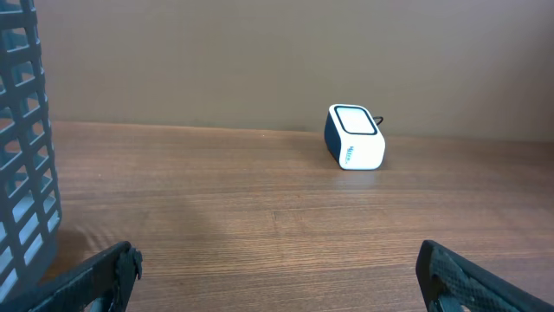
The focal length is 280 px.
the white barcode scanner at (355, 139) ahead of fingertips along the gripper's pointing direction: 39.8 centimeters
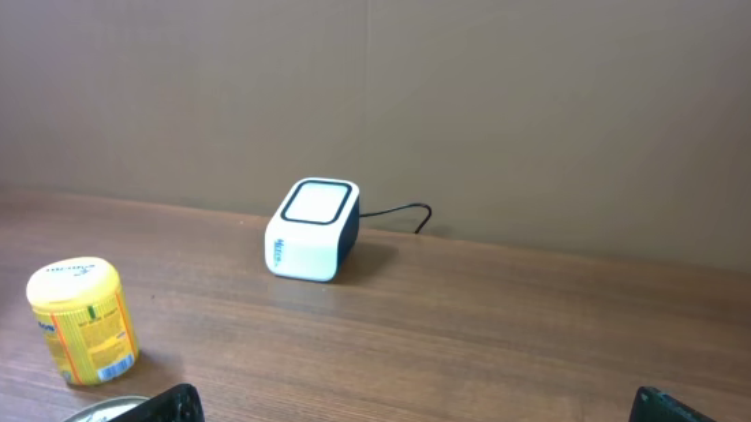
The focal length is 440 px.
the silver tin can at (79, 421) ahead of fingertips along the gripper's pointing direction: 13.6 centimeters
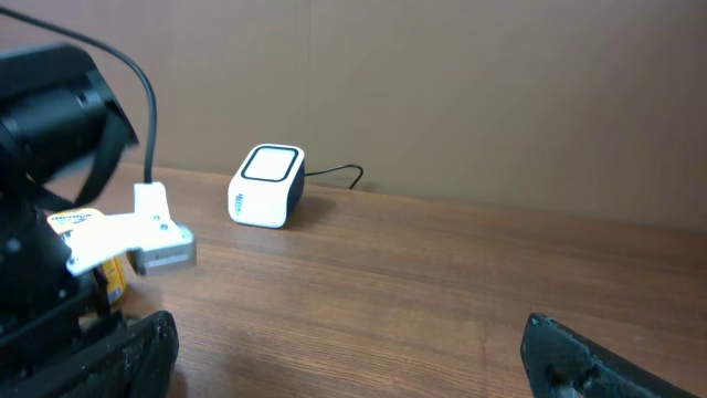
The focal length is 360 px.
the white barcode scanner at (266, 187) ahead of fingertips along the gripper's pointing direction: 39.4 centimeters
